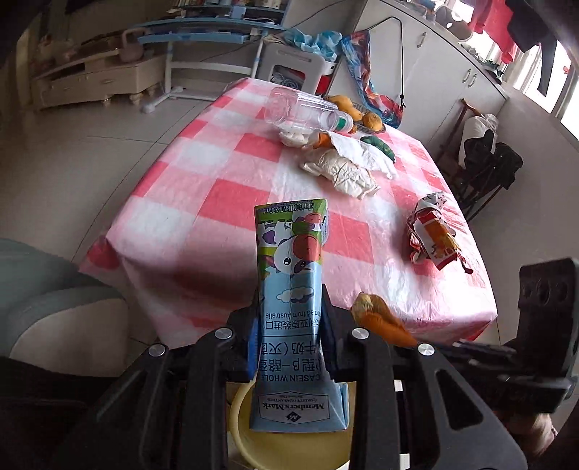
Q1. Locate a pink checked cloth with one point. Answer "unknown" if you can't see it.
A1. x=224, y=195

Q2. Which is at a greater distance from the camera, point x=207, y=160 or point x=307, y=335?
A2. Point x=207, y=160, it's more distant.

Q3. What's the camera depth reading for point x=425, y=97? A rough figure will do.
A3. It's 99 centimetres away.

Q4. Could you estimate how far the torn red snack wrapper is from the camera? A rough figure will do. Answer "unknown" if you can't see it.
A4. It's about 22 centimetres away.

